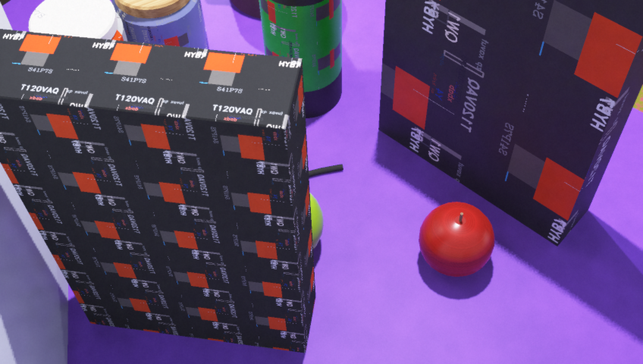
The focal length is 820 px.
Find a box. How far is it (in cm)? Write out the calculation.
Position in the image: (165, 183)
Edges: (8, 176), (310, 206)
Span in pixels = √((310 - 8)² + (206 - 176)²) = 303 px
Actual span ≈ 20.1 cm
Distance from the camera = focal length × actual span / span in pixels = 820 × 20.1 / 303 = 54.4 cm
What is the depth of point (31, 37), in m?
0.49
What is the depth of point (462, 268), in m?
0.69
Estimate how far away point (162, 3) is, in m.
0.79
